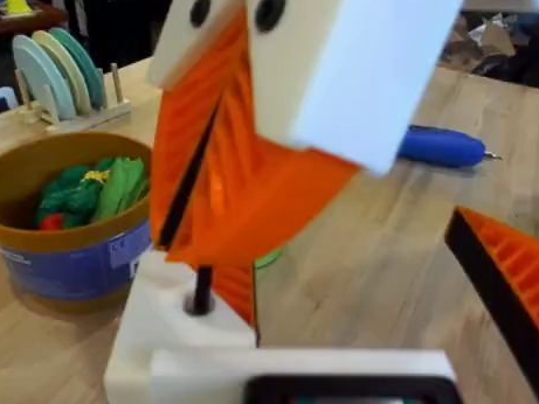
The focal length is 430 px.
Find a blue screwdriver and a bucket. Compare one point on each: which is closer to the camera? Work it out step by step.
Blue screwdriver: pixel (442, 147), depth ≈ 54.0 cm
Bucket: pixel (71, 265), depth ≈ 29.4 cm
Comparison: 29.4 < 54.0
Answer: bucket
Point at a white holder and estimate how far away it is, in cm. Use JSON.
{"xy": [35, 111], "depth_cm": 59.7}
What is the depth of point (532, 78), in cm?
156.7
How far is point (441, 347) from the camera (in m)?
0.339
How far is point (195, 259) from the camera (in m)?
0.130
